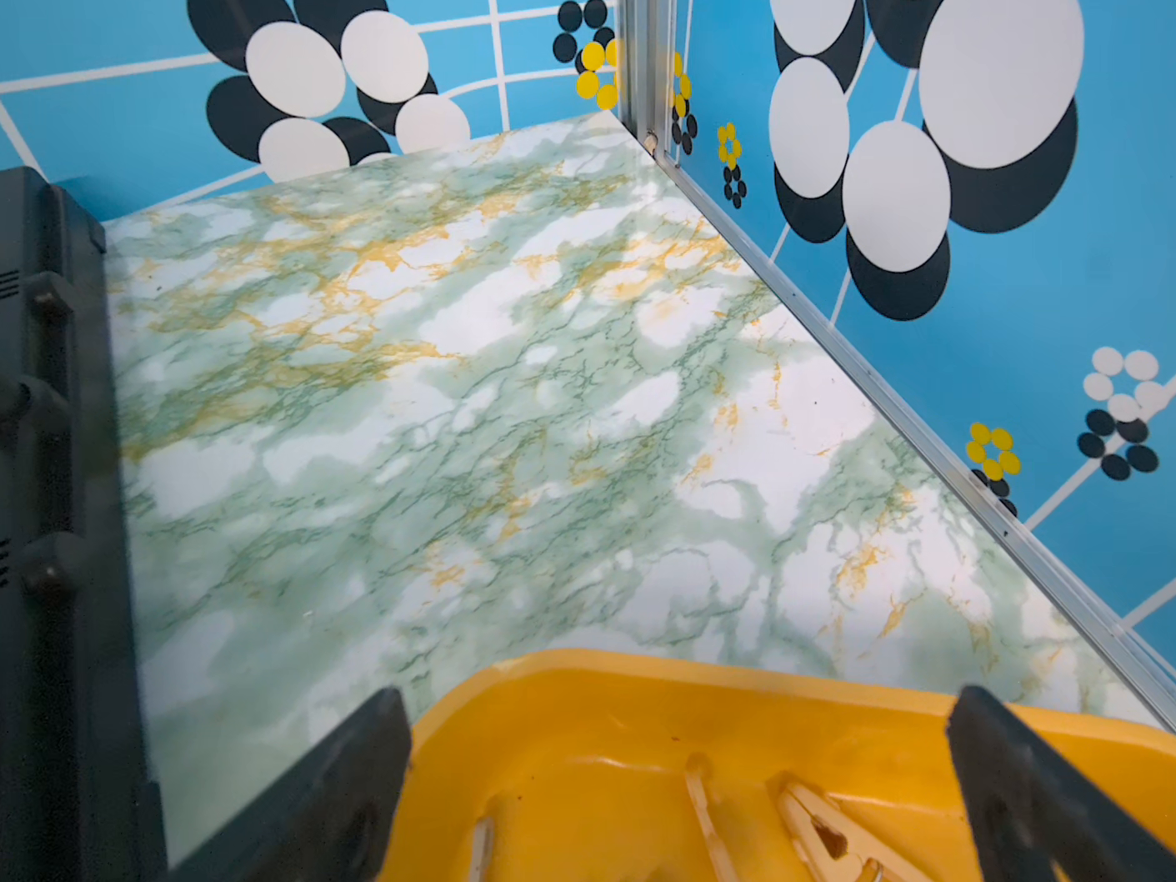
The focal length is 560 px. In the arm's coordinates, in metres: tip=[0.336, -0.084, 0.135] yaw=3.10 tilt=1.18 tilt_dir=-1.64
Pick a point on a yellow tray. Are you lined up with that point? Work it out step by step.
Yellow tray: pixel (558, 743)
Where the gripper would land, going straight down: (646, 819)
Offset right in the image ≈ -0.031 m
Offset up in the image ≈ 0.017 m
Image right, in the arm's axes = (cos(yaw), sin(yaw)) = (cos(3.10), sin(3.10)) = (-0.999, 0.042)
Image up, in the arm's axes = (-sin(yaw), cos(yaw)) = (-0.042, -0.999)
Move = offset right × image right + offset up × image up = -0.031 × (-0.999, 0.042) + 0.017 × (-0.042, -0.999) = (0.030, -0.018) m
New position = tip + move = (0.336, -0.084) + (0.030, -0.018) = (0.366, -0.102) m
Distance to move = √(0.030² + (-0.018)²) = 0.035 m
Lined up (within 0.02 m)? 0.035 ≥ 0.02, so no
